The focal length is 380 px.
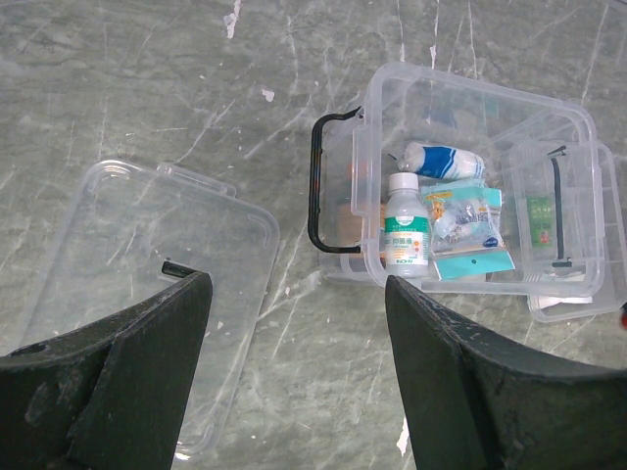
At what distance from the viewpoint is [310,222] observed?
292 millimetres

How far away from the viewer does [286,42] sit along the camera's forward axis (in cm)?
38.5

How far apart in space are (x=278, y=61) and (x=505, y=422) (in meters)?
0.38

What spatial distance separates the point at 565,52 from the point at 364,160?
1.415 ft

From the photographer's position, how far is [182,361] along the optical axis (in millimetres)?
126

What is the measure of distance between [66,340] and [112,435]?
0.02 m

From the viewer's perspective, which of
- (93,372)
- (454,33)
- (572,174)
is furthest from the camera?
(454,33)

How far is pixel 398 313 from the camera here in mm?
133

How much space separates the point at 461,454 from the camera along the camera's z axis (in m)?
0.08

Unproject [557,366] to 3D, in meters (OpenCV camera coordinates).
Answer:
(0.043, 0.022, 0.066)

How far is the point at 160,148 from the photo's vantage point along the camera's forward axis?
337 mm

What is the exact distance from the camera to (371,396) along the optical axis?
1.214 ft

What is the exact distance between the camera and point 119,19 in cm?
33.9

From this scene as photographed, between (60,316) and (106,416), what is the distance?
27.3 cm

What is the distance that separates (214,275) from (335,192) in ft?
0.47

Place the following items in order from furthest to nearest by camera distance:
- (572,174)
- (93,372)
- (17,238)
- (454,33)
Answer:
(454,33), (572,174), (17,238), (93,372)

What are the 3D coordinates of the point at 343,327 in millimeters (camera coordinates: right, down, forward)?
(30, 87, 369)

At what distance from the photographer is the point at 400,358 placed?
0.425ft

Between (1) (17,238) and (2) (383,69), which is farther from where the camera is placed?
(1) (17,238)

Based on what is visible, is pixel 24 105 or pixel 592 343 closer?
pixel 24 105

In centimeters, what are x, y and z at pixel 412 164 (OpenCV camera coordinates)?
(9.9, -7.1, 37.7)

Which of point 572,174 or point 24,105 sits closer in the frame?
point 24,105

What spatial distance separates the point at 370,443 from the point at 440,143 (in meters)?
0.32
